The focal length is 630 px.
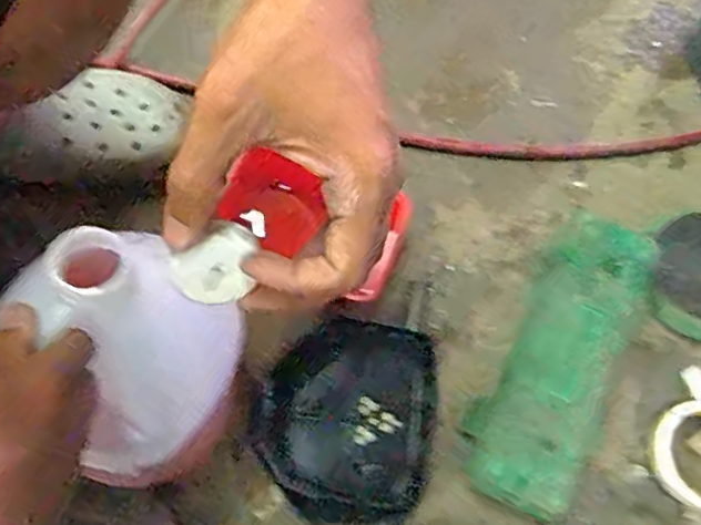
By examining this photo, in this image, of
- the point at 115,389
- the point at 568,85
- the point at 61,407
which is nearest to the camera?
the point at 61,407

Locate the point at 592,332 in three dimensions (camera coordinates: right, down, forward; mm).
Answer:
(225, 65, 581)

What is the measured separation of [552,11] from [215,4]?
409mm

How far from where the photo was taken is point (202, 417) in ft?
1.385

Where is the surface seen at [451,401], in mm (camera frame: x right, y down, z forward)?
(93, 128, 580)

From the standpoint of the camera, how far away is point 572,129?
70.3 cm

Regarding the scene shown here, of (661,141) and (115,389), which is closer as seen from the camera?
(115,389)

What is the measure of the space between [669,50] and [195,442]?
681 mm

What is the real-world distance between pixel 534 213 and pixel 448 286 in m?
0.124

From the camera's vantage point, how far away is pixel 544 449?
21.23 inches

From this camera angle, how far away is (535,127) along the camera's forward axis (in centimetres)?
70.4

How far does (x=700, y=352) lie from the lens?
61.1cm

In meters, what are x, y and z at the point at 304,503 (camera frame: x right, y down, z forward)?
(-0.040, 0.212, 0.559)

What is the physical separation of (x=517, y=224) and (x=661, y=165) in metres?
0.177

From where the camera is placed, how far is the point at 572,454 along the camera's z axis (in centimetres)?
52.9

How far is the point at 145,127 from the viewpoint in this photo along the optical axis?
620 millimetres

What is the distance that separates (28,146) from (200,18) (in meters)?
0.288

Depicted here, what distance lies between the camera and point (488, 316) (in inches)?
24.21

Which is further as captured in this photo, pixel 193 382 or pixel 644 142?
pixel 644 142

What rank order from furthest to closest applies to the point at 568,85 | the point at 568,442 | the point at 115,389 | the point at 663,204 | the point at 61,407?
the point at 568,85, the point at 663,204, the point at 568,442, the point at 115,389, the point at 61,407

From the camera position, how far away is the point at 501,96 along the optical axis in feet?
2.341

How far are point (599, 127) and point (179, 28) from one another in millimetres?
507

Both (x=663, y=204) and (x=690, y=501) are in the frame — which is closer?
(x=690, y=501)
